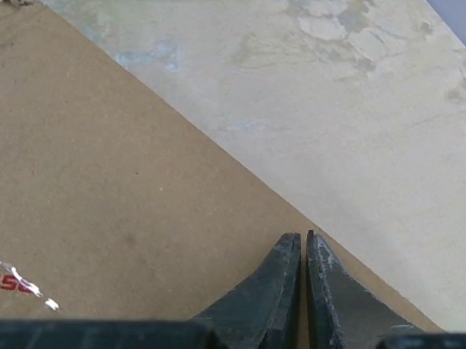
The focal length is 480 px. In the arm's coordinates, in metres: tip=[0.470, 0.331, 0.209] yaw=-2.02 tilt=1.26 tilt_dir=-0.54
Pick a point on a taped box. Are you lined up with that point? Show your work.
Taped box: at (68, 197)
Going straight down, the gripper lands at: (228, 311)
Offset right in the picture ≈ -0.069 m
Offset up in the picture ≈ 0.010 m
Picture right, in the arm's axes = (cos(yaw), sin(yaw)) = (cos(-2.02), sin(-2.02)) = (-0.434, -0.901)
Picture up, in the arm's axes = (-sin(yaw), cos(yaw)) = (0.901, -0.434)
Move = offset right * picture right + offset up * picture up = -0.069 * (-0.434, -0.901) + 0.010 * (0.901, -0.434) = (0.039, 0.058) m
Target = tip + move = (0.470, 0.331) + (0.039, 0.058) = (0.509, 0.389) m
Distance to move = sqrt(0.039^2 + 0.058^2) = 0.070 m
Lined up (within 0.02 m)? 0.070 >= 0.02, so no
